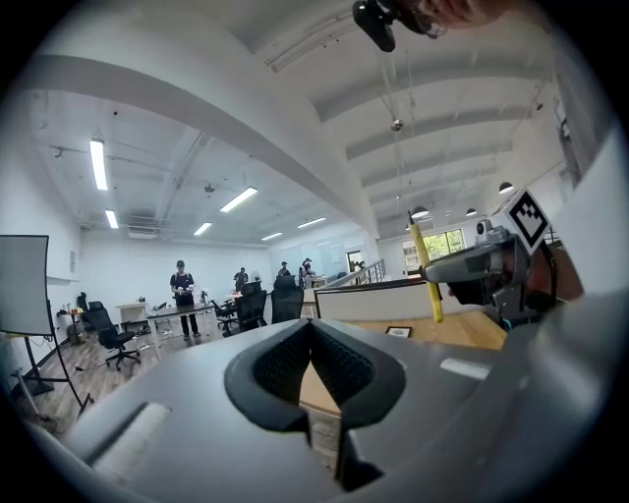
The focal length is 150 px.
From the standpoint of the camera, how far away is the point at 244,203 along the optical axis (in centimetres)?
488.3

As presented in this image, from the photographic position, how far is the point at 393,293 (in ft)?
3.25

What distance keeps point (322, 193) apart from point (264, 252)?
20.062 feet

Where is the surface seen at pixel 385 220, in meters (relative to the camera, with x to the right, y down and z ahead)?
(3.465, -1.376, 6.461)

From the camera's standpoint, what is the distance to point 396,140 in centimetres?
217.1

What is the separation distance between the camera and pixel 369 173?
435.0cm

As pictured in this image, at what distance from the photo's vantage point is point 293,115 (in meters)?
1.35

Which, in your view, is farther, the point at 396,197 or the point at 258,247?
the point at 258,247

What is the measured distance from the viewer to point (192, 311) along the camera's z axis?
212.9 centimetres

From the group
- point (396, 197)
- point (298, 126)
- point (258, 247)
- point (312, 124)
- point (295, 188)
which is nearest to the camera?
point (298, 126)

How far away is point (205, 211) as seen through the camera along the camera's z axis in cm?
461.4

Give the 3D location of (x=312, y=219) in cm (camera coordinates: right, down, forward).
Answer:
(0.0, -132.9, 640.3)

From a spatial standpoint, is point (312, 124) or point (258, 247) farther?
point (258, 247)

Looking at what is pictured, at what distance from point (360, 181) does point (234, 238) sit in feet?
18.84

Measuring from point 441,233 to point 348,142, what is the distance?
18.068 ft

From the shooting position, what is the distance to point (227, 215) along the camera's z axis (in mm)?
5384

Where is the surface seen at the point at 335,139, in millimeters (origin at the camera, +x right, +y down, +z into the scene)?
(537, -2527, 2883)

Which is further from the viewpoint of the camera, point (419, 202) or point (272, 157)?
point (419, 202)

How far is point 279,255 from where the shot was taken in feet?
23.76

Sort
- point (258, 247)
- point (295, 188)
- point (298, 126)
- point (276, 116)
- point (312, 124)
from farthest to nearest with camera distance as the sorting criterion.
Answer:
point (258, 247), point (295, 188), point (312, 124), point (298, 126), point (276, 116)

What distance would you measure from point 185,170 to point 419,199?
824.4 centimetres

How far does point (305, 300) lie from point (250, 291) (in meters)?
0.83

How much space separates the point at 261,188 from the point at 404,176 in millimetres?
4717
